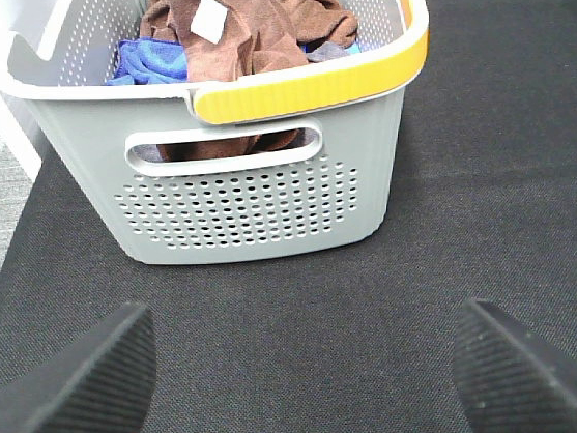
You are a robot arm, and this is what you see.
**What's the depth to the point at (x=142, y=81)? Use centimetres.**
48.1 centimetres

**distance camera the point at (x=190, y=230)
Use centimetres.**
38.8 centimetres

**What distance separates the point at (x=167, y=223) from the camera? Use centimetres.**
38.1 centimetres

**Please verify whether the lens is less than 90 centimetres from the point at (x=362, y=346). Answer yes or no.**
yes

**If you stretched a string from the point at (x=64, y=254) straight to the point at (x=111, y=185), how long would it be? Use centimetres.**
13.8 centimetres

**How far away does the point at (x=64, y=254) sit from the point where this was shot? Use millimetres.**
454 millimetres

